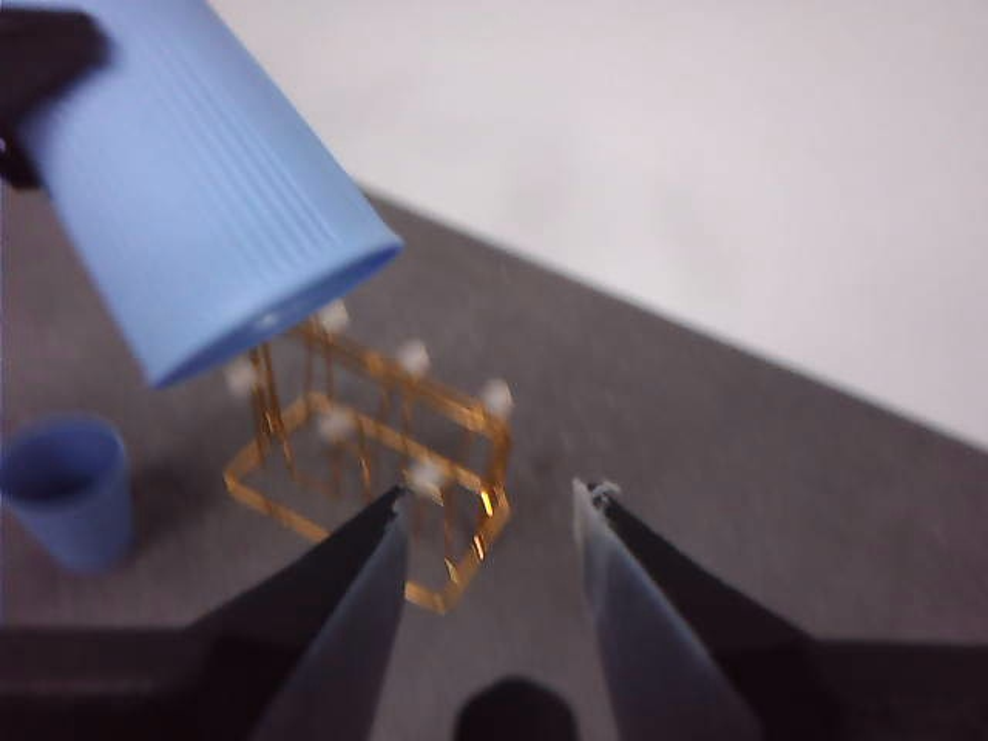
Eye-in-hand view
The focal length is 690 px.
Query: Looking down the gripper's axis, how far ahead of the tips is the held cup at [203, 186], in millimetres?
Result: Around 102mm forward.
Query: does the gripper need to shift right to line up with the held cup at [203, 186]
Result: no
